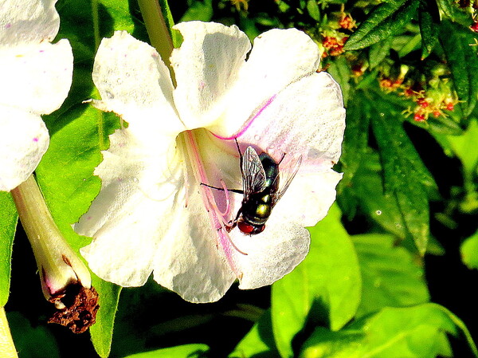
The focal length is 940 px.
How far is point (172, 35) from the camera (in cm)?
9.8
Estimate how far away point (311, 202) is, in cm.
10.3
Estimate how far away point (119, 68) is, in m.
0.09
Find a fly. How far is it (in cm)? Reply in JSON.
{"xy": [258, 190], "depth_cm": 10.0}
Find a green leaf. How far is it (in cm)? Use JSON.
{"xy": [403, 171], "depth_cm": 12.3}
